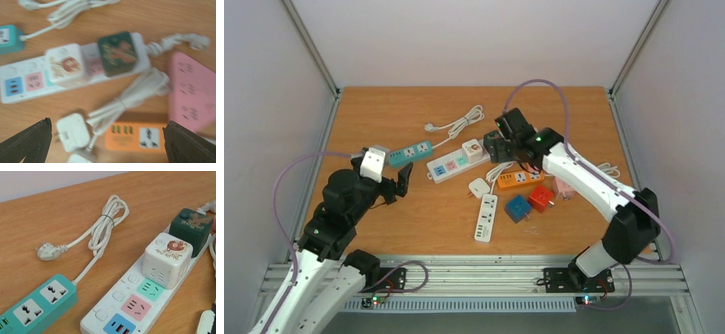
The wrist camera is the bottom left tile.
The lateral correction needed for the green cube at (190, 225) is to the right.
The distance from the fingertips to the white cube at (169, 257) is 30 cm.
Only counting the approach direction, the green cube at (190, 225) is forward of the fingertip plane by 31 cm.
